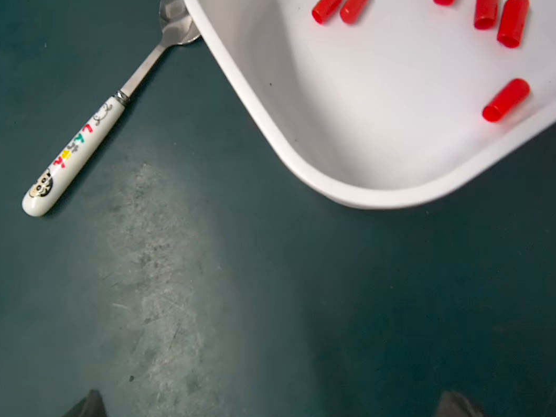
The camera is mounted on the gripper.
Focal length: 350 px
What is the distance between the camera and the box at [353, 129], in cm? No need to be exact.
21
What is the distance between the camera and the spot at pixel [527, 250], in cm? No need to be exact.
19
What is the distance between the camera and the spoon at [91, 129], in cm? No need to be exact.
21
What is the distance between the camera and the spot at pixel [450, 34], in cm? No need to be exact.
22
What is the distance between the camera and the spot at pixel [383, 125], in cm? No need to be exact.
21
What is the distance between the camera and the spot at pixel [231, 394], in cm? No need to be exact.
19
